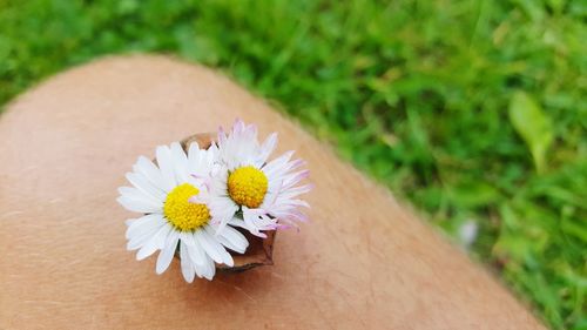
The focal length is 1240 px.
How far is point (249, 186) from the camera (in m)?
0.218
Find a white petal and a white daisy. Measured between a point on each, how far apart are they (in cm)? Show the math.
White petal: at (166, 166), depth ≈ 22.2 cm
White daisy: at (177, 213), depth ≈ 21.7 cm
Offset in the image plane ≈ 0.9 cm
Depth offset = 22.2 - 21.7 = 0.5 cm
Distance = √(offset in the image plane² + depth offset²) = √(0.9² + 0.5²) = 1.0 cm
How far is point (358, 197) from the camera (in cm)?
26.8
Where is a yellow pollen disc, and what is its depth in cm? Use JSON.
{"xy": [184, 209], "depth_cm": 21.6}
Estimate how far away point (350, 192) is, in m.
0.268
